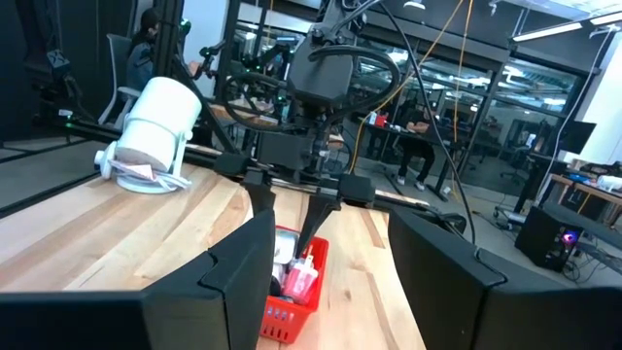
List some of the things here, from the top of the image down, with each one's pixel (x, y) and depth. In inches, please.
- white cylindrical container: [165, 109], 21.3 in
- black monitor: [449, 113], 170.4 in
- black monitor: [574, 135], 135.9 in
- office chair: [483, 141], 173.3 in
- office chair: [516, 161], 171.9 in
- black computer tower: [544, 237], 116.0 in
- red plastic basket: [283, 321], 10.9 in

